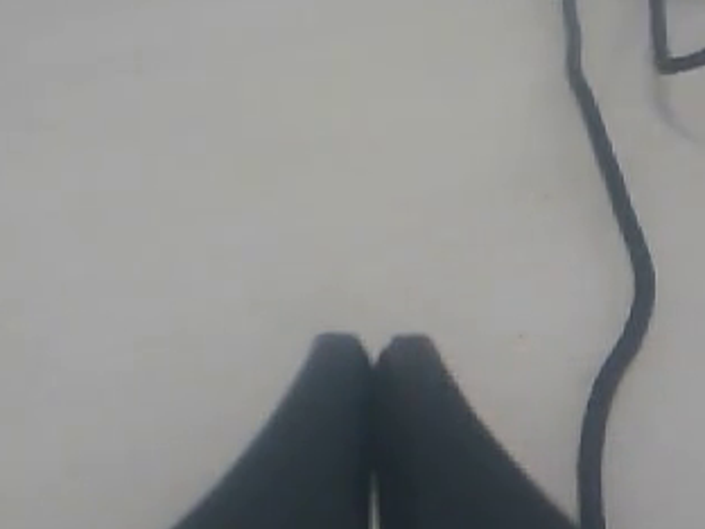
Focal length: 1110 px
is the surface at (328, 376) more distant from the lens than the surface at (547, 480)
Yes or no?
no
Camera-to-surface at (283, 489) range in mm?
86 mm
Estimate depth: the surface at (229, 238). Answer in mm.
429 mm
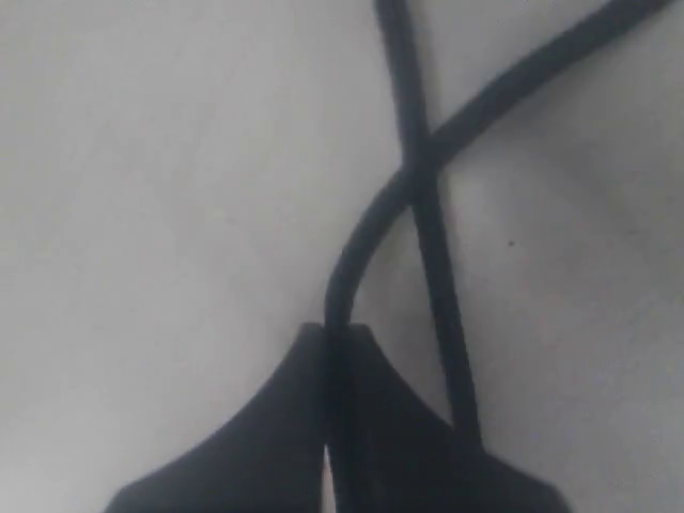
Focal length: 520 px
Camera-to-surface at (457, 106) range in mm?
128 mm
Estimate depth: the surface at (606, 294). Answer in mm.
122 mm
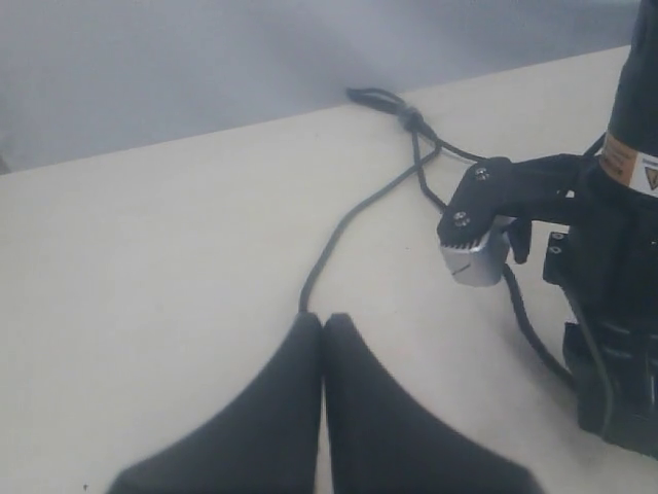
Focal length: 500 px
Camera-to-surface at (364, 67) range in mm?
673 mm
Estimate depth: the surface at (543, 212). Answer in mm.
227 mm
